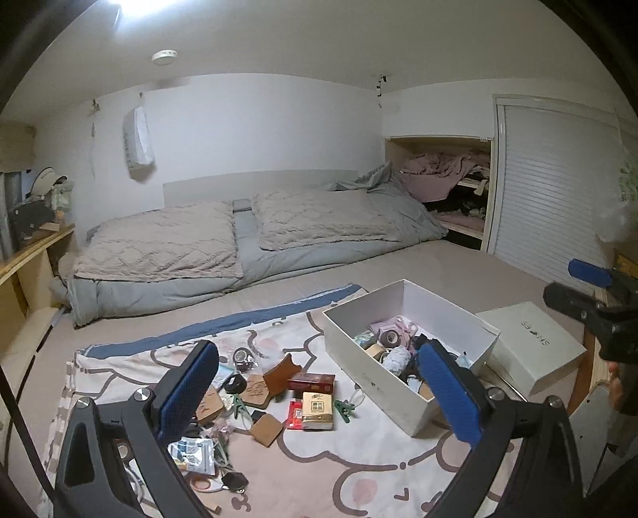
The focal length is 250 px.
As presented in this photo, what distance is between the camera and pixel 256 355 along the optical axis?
1.745ft

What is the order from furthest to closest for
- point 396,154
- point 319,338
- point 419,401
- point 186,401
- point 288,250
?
1. point 396,154
2. point 288,250
3. point 319,338
4. point 419,401
5. point 186,401

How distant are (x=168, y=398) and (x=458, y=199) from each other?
63.43 inches

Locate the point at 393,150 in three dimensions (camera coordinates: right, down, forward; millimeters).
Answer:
(539, -867, 1509)

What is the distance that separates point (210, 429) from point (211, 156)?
1.159m

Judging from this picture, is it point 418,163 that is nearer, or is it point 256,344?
point 256,344

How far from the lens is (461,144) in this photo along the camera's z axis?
3.657ft

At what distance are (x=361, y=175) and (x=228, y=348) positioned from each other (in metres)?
1.362

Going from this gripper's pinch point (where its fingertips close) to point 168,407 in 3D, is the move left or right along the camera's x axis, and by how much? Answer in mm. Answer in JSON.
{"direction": "left", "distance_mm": 49}

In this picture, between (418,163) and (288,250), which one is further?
(418,163)

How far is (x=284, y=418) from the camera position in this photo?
392mm

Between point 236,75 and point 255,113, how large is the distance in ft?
0.830

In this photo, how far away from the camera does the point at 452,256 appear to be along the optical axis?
1.067m

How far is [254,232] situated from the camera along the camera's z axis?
1066 mm

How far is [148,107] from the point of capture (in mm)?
772

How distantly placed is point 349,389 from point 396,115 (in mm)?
1595

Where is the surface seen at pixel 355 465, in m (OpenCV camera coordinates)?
(0.062, 0.303, 0.298)

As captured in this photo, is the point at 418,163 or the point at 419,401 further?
the point at 418,163

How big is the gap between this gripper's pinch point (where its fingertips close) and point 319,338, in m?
0.501

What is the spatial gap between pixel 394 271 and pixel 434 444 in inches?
29.34

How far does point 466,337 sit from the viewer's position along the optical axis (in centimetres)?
48.2

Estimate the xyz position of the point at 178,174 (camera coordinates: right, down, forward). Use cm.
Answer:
(-67.5, -48.7, 99.8)

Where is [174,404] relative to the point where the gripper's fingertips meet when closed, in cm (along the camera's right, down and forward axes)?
(-4.8, 1.0, -6.5)

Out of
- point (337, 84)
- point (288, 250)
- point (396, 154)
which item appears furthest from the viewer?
point (396, 154)

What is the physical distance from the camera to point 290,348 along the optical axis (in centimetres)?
57.2

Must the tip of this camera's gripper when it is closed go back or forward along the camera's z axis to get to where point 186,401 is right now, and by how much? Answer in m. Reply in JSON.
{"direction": "back", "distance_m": 0.058}

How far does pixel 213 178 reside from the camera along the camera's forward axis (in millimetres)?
1088
